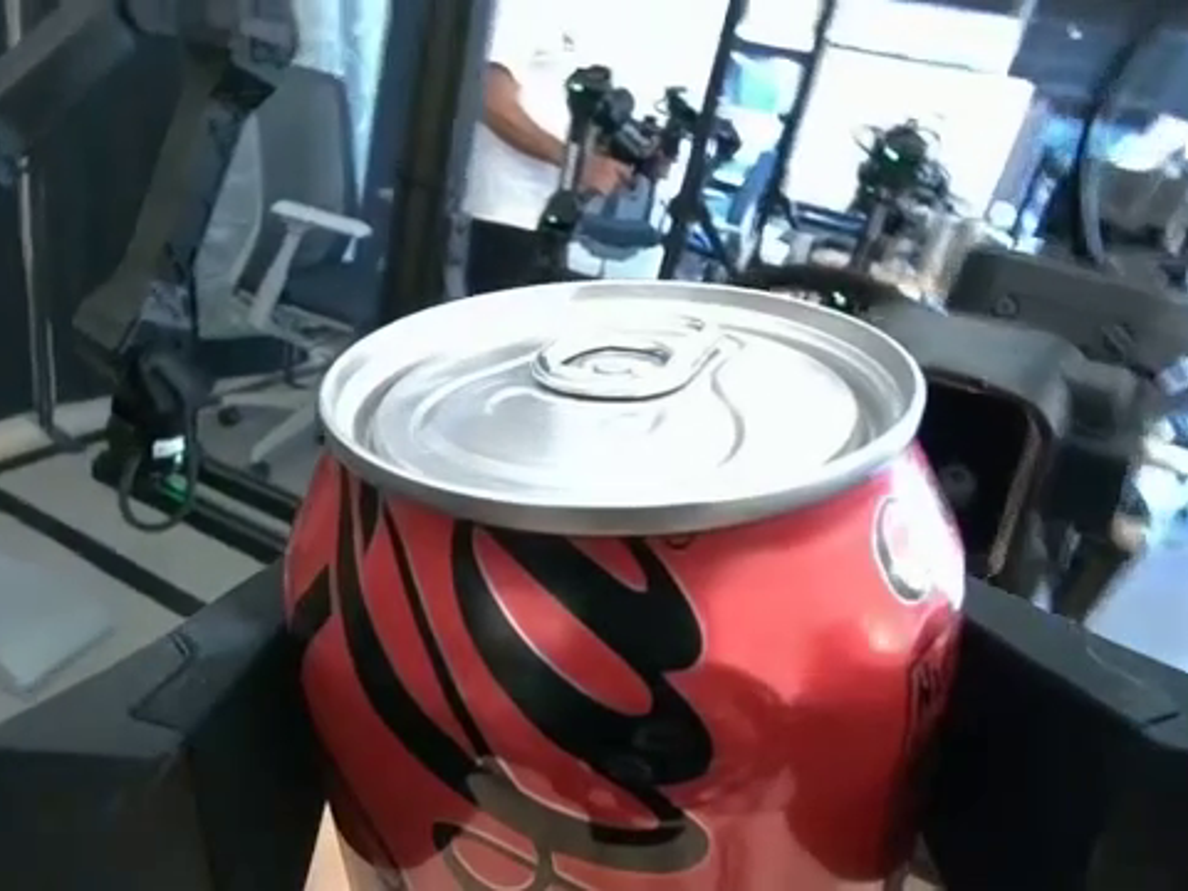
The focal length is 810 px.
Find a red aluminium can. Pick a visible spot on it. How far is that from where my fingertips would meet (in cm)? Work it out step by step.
Where the fingertips would meet: at (625, 574), depth ≈ 10.9 cm
Red aluminium can: at (627, 560), depth ≈ 6.1 cm
Forward = object depth − fingertip depth = 6.1 − 10.9 = -4.8 cm
Right of the fingertips ≈ -0.4 cm
Down from the fingertips ≈ -0.9 cm
Total distance = √(forward² + right² + down²) = √((-4.8)² + (-0.4)² + (-0.9)²) = 4.9 cm
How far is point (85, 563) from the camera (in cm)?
186.0
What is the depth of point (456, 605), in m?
0.065
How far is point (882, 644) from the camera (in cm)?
6.4
